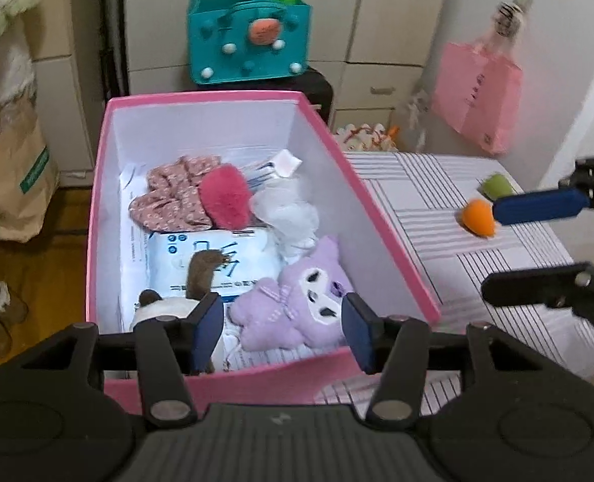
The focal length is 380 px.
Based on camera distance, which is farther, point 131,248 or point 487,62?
point 487,62

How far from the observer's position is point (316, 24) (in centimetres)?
98.1

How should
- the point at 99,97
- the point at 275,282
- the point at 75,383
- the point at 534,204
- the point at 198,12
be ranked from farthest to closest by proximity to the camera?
the point at 99,97 → the point at 198,12 → the point at 275,282 → the point at 534,204 → the point at 75,383

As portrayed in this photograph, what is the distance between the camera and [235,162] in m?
0.407

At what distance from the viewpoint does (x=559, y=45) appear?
2.267ft

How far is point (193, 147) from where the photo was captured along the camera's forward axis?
379mm

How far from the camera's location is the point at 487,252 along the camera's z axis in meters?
0.418

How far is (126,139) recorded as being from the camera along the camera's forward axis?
34.9 cm

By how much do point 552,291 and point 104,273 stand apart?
25.7 centimetres

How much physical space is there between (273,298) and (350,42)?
3.397 ft

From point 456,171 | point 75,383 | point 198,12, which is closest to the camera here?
point 75,383

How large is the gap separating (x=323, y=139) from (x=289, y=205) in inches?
2.66

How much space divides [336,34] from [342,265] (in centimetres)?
95.4

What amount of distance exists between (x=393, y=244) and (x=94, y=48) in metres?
1.191

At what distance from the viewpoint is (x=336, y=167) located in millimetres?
318

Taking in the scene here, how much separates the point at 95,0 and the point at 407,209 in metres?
1.124

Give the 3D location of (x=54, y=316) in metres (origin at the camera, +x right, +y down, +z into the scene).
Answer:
(-0.687, 0.229, 0.908)

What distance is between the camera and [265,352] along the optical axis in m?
0.294

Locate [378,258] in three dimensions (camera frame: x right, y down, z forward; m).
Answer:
(0.060, 0.014, 0.274)

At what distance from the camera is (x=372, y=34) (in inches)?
41.89

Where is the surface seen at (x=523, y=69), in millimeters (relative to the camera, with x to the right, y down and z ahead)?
(632, -457, 827)

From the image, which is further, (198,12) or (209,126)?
(198,12)

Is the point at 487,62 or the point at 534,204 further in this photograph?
the point at 487,62
